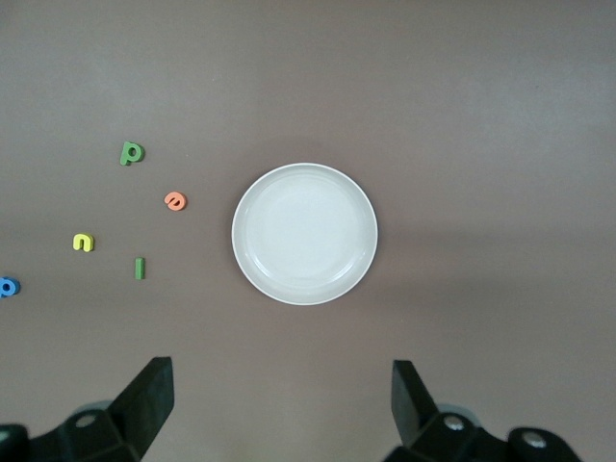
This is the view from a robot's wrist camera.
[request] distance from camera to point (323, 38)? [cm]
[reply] 47.9 cm.
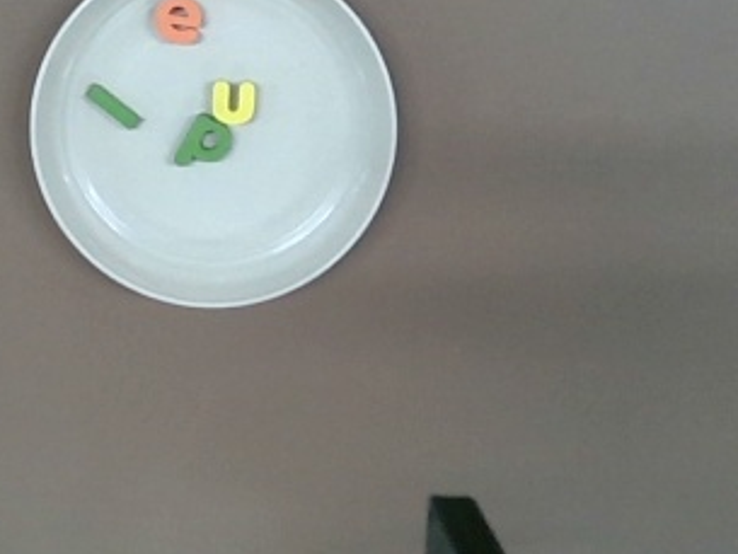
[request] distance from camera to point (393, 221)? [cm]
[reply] 55.5 cm.
